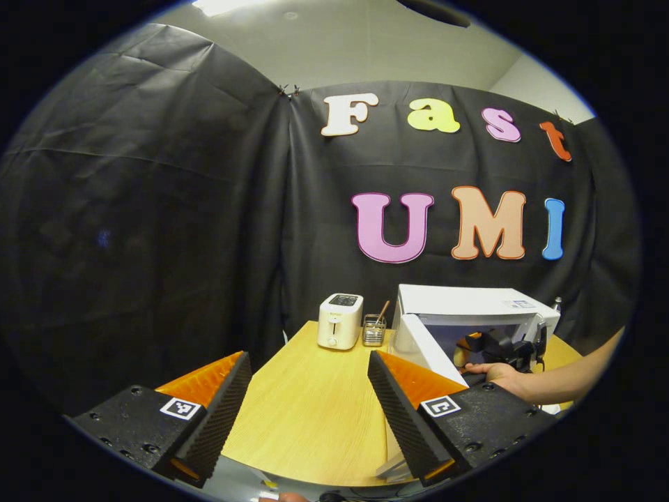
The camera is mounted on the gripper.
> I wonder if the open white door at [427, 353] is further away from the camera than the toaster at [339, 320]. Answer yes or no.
no
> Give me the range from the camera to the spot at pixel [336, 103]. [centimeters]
84 centimeters
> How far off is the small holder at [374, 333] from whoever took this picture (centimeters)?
67 centimeters
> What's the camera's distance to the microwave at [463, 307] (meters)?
0.41 meters
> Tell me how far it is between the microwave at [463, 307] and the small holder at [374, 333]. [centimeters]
34 centimeters
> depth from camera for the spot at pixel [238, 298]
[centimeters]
67 centimeters
